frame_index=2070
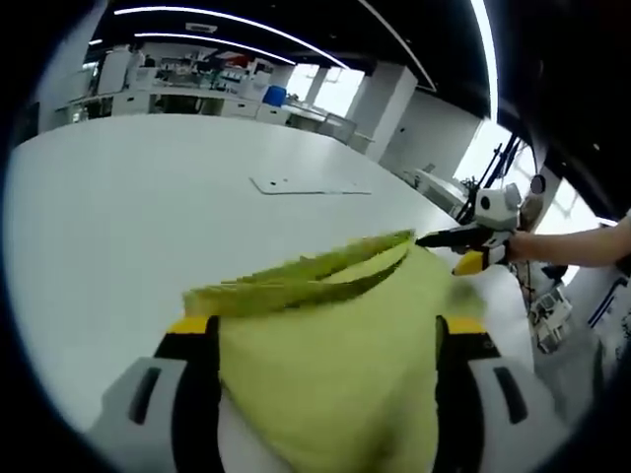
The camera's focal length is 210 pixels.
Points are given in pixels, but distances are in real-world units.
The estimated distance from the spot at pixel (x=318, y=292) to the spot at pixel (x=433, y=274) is 215 millimeters.
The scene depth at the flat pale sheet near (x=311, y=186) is 383 millimeters.
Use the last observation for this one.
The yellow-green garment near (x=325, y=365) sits 128 millimeters from the camera.
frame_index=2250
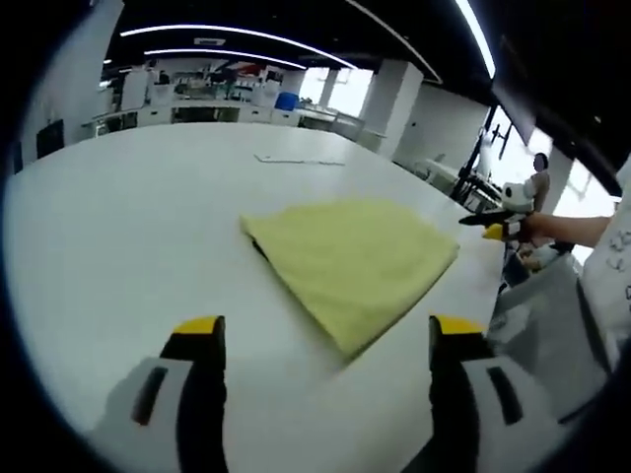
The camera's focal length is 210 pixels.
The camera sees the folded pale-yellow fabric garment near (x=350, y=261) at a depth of 258 millimeters.
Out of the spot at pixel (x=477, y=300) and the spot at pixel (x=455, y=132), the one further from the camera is the spot at pixel (x=455, y=132).
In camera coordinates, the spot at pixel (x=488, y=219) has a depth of 368 millimeters.
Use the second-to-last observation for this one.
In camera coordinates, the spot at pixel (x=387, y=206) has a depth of 477 millimeters.
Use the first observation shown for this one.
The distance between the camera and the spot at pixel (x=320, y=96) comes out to 5494 millimeters.
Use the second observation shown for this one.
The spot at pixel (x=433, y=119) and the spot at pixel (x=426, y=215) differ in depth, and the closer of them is the spot at pixel (x=426, y=215).
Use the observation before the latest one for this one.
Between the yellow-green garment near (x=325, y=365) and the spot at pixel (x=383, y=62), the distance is 5348 millimeters.
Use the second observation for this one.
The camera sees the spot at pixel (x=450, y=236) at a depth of 434 millimeters.
